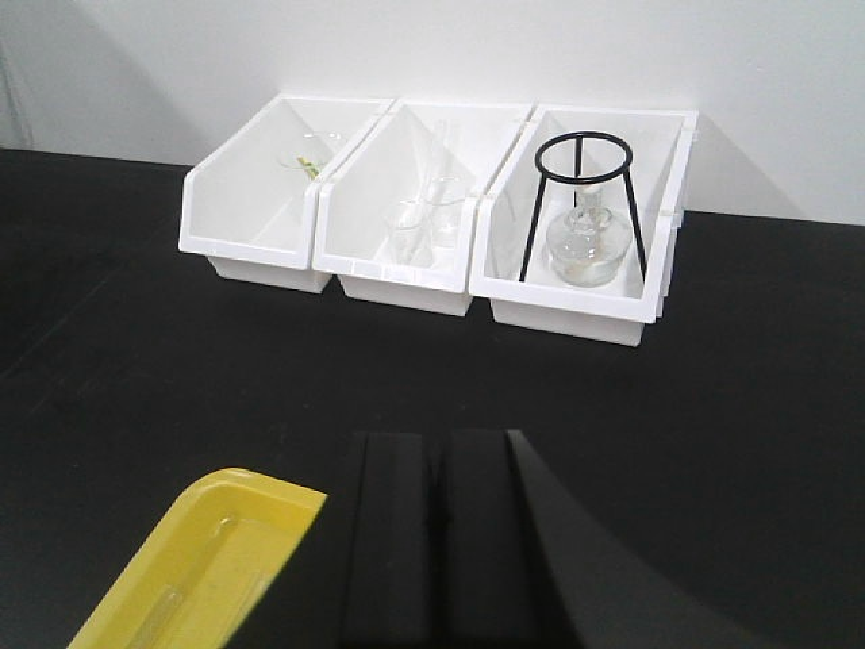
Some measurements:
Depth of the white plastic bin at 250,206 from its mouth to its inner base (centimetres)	10.7 cm
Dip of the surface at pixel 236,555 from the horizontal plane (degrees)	2°
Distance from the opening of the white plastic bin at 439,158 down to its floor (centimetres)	10.6 cm
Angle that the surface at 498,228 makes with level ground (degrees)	85°
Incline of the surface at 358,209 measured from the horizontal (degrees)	86°
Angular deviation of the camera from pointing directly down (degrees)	47°
